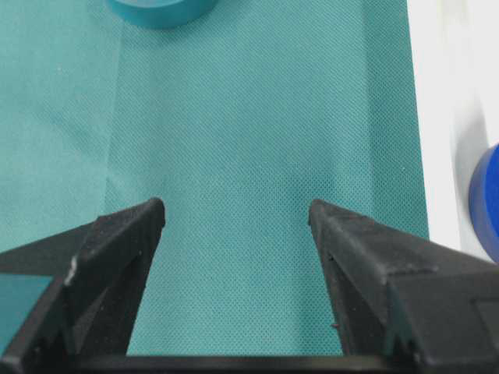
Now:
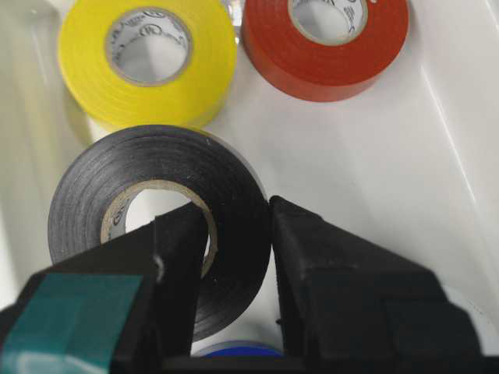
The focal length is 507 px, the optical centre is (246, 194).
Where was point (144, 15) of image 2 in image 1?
out of view
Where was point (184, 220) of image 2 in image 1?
on the gripper
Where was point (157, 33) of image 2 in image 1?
out of view
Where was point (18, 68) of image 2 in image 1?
out of view
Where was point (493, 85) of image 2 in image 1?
out of view
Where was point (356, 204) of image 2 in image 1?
out of view
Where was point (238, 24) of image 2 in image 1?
out of view
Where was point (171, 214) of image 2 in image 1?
on the gripper
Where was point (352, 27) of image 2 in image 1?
out of view
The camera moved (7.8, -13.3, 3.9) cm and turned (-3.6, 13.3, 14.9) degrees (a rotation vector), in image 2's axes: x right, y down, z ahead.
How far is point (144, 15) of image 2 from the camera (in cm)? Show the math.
Same point in image 1: out of view, so can't triangulate
Estimated depth ≈ 22.1 cm
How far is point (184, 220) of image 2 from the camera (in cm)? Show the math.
Same point in image 1: it moves with the camera, so can't triangulate
Estimated depth ≈ 12.6 cm
